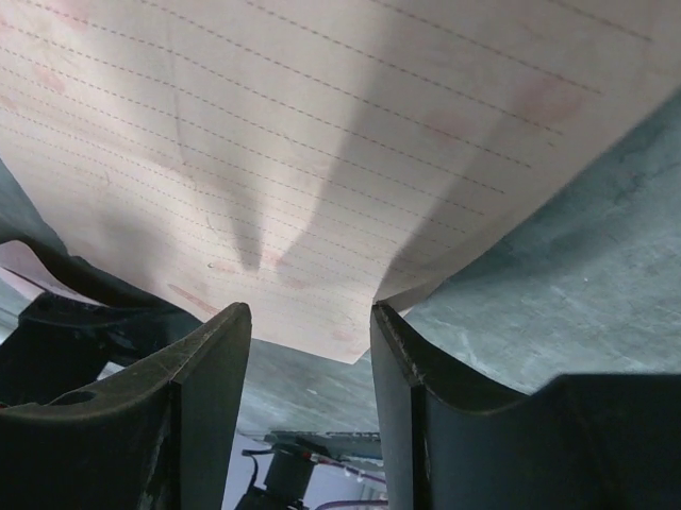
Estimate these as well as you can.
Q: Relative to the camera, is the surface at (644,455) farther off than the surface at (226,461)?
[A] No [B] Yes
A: [A]
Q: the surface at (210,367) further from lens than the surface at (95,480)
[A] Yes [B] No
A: [A]
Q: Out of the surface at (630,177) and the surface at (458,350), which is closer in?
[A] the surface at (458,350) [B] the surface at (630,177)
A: [B]
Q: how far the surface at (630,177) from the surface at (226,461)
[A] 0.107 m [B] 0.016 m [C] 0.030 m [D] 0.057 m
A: [A]
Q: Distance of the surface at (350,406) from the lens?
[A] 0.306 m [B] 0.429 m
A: [A]
